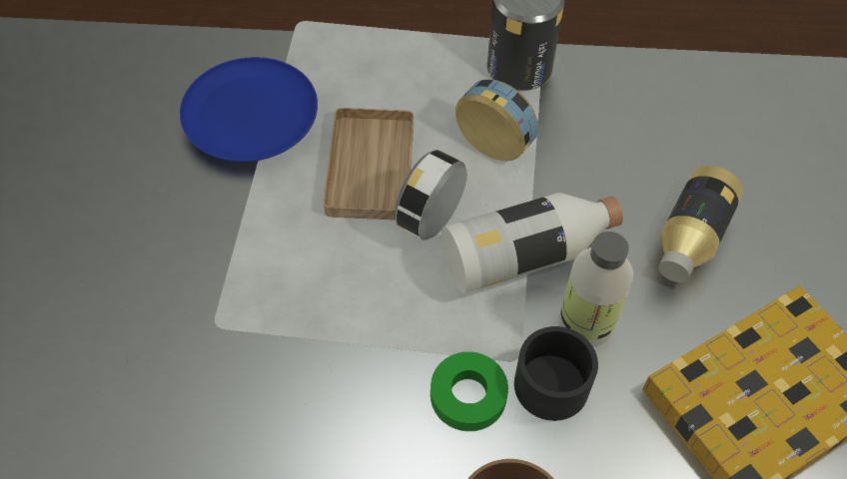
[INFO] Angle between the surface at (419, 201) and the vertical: 44 degrees
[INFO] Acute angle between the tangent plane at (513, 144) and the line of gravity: 0 degrees
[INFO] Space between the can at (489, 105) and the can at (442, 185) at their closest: 5.7 cm
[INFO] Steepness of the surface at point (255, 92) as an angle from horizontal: 0 degrees
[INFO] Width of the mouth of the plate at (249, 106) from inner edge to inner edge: 14.3 cm
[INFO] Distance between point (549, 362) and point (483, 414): 8.8 cm
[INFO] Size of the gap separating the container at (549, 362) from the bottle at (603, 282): 1.5 cm
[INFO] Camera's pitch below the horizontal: 56 degrees
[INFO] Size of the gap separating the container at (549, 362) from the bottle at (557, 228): 6.9 cm
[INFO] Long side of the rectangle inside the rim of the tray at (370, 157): 13.0 cm
